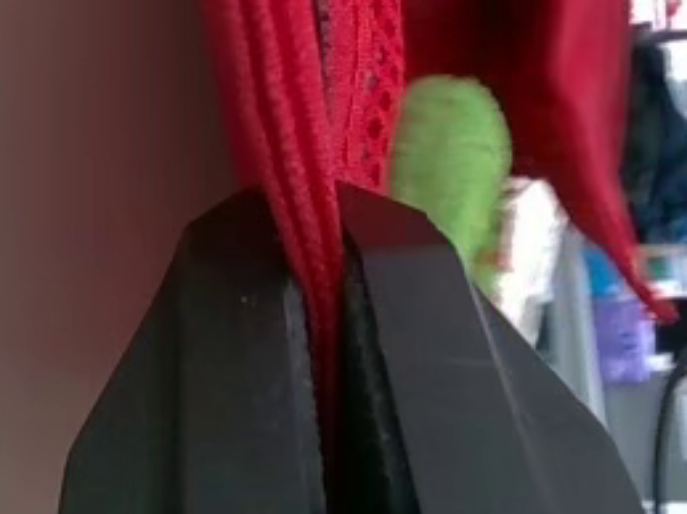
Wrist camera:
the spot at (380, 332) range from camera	2.7 in
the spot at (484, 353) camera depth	2.7 in
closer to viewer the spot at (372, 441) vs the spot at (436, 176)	the spot at (372, 441)
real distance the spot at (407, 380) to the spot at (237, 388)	0.4 in
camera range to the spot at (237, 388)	2.6 in
